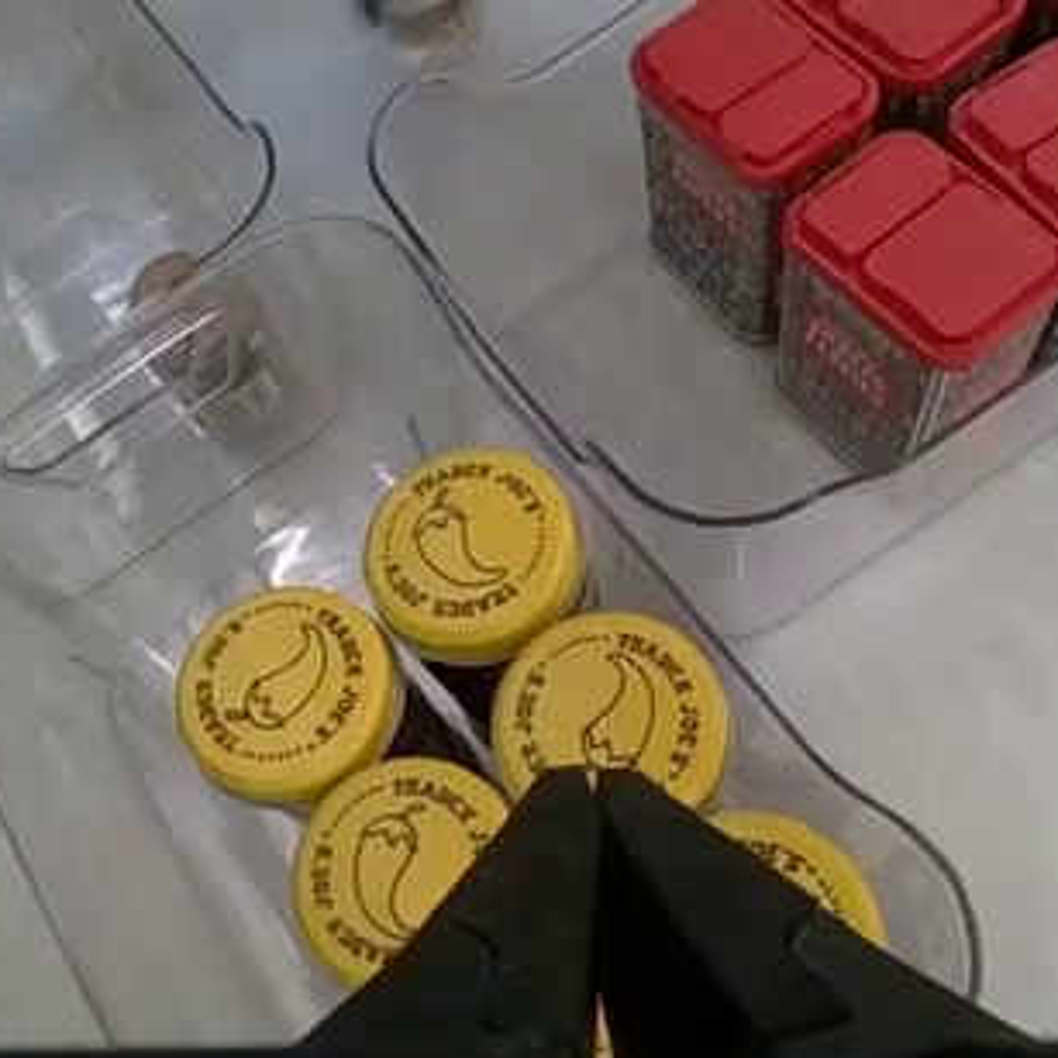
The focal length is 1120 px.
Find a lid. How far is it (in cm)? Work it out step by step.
Pixel: (287, 677)
Edges: (195, 752), (382, 635)
Size in pixels = sqrt((382 - 195)^2 + (752 - 635)^2) = 221 px
Physical size ≈ 4.9 cm
Depth = focal length * physical size / size in pixels = 1120 * 4.9 / 221 = 24.8 cm
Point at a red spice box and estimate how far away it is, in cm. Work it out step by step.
Pixel: (932, 273)
Edges: (810, 194), (990, 394)
Size in pixels = sqrt((990 - 810)^2 + (394 - 194)^2) = 269 px
Physical size ≈ 7.2 cm
Depth = focal length * physical size / size in pixels = 1120 * 7.2 / 269 = 30.0 cm
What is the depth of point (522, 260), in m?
0.416
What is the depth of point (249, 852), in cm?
35.2
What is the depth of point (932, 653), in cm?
33.9
